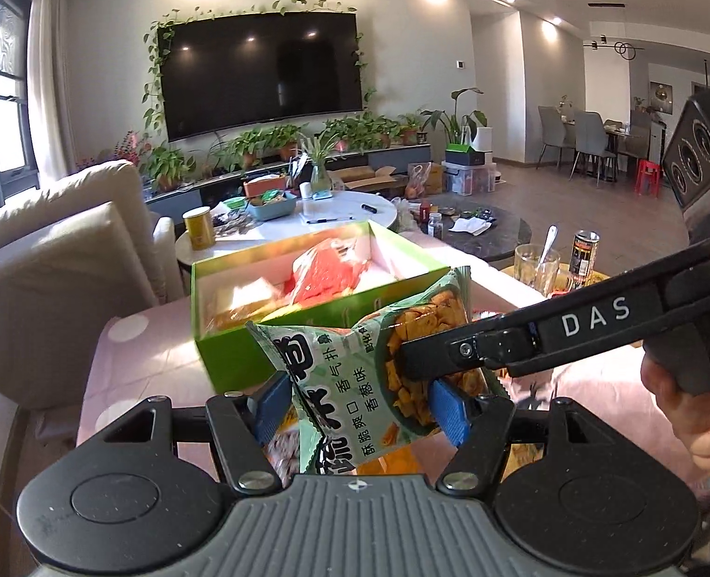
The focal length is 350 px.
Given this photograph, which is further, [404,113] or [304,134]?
[404,113]

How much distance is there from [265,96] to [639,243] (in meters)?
3.067

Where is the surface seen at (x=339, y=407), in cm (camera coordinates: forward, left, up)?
(13.6, 0.6, -4.8)

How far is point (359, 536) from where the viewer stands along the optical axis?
0.045 metres

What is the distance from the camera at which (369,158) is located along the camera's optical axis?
2.709 m

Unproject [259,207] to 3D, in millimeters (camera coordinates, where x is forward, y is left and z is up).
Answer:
(1132, 322, 274)

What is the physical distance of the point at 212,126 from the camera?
223.4cm

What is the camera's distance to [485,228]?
1.153 meters

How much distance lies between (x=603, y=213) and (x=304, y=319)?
3272 millimetres

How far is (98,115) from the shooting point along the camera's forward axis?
175.4 centimetres

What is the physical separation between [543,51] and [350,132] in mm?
3184

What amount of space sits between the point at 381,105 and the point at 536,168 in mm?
2472

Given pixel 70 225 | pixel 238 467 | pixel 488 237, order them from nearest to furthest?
pixel 238 467 → pixel 70 225 → pixel 488 237

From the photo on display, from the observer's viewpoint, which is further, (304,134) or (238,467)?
(304,134)

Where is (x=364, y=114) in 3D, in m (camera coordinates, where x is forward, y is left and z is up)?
(2.746, -0.080, 1.496)

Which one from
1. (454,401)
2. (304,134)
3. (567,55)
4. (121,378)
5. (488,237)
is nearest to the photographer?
(454,401)

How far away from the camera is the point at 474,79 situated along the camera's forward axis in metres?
3.118

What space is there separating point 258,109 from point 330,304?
8.306ft

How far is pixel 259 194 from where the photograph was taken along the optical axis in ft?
4.446

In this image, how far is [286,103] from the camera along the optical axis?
2.414 meters

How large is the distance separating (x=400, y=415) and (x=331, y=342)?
0.144ft

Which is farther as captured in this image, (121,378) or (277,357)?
(121,378)

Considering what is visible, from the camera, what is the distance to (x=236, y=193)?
2.350 metres
